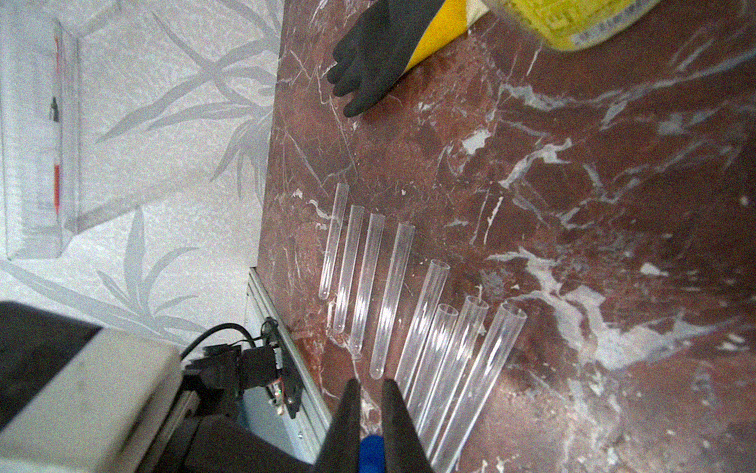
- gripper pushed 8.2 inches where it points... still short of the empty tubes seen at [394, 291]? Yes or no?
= No.
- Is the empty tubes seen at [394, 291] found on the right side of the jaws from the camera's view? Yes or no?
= Yes.
